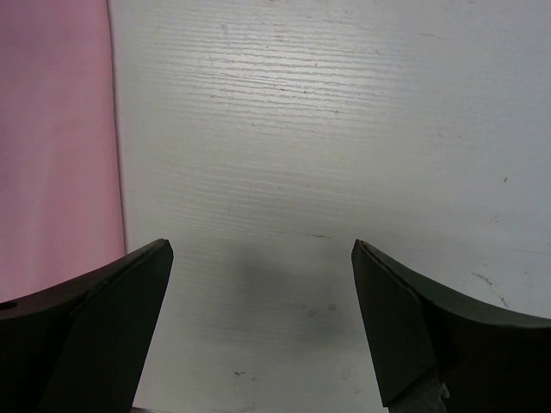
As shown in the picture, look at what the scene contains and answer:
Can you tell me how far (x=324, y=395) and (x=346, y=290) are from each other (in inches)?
3.32

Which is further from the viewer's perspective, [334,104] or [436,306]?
[334,104]

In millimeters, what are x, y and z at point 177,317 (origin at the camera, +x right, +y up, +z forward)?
(-71, -77, 242)

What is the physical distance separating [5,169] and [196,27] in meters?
0.16

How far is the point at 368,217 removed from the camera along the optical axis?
0.723 ft

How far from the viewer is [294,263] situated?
229 mm

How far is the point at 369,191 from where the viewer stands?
0.713 ft

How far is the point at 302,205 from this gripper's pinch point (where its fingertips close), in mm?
79

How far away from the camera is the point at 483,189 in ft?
0.70

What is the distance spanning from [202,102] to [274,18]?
67 mm

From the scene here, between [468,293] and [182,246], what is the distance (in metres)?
0.20

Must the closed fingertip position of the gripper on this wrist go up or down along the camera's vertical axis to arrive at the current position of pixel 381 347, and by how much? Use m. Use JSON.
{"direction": "down", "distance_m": 0.028}

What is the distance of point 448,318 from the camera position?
2.75 inches

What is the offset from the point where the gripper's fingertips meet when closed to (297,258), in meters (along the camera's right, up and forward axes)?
(0.021, -0.015, 0.079)

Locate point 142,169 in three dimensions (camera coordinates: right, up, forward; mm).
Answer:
(-89, 28, 223)

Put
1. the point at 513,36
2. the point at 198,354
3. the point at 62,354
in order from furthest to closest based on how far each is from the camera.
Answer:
1. the point at 198,354
2. the point at 513,36
3. the point at 62,354

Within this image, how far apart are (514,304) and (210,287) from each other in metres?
0.21

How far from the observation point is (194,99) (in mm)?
213

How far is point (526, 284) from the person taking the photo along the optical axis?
0.22 m

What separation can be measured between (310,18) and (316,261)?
0.499ft

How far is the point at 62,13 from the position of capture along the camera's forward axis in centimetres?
20.8

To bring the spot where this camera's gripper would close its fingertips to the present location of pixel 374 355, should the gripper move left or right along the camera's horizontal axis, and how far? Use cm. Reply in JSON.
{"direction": "right", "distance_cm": 4.1}

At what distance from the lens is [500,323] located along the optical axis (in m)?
0.06

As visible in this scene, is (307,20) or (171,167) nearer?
(307,20)

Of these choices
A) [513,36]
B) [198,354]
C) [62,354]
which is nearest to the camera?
[62,354]

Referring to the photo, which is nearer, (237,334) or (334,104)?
(334,104)

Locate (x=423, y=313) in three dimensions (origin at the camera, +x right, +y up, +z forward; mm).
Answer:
(35, -25, 80)
